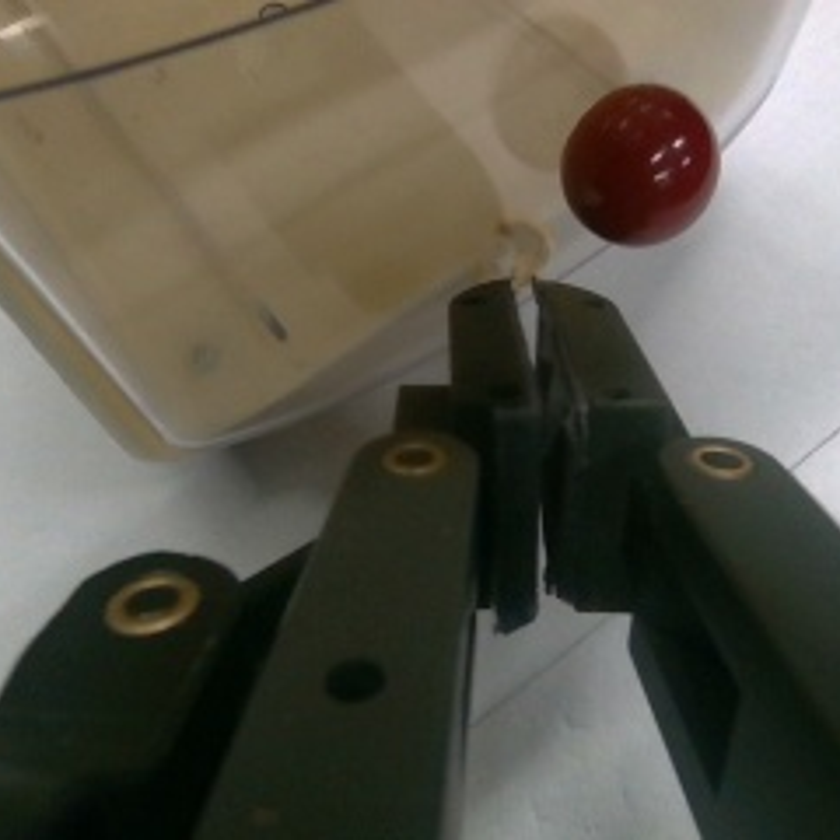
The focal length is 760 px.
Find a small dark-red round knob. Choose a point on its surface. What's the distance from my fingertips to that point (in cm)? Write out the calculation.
Where the fingertips would meet: at (506, 387), depth ≈ 10.8 cm
Small dark-red round knob: at (638, 162), depth ≈ 8.0 cm
Forward = object depth - fingertip depth = 8.0 - 10.8 = -2.8 cm
Right of the fingertips ≈ 1.3 cm
Down from the fingertips ≈ -2.2 cm
Total distance = √(forward² + right² + down²) = √((-2.8)² + 1.3² + (-2.2)²) = 3.8 cm
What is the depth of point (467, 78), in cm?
14.2
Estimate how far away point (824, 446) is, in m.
0.130
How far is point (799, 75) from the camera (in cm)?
17.0
